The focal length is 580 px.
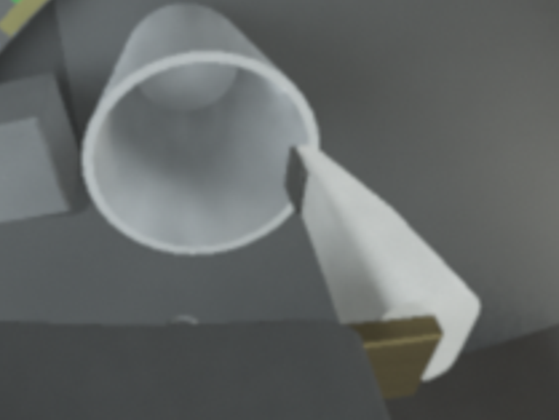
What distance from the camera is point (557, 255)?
15.40 inches

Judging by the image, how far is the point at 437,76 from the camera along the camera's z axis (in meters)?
0.282

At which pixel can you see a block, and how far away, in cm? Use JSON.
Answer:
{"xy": [12, 151], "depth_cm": 20.8}

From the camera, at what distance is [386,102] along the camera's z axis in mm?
284

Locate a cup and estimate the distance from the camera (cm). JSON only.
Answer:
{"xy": [193, 135], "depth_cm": 24.7}

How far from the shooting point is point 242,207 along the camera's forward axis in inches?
8.39

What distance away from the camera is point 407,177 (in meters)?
0.316
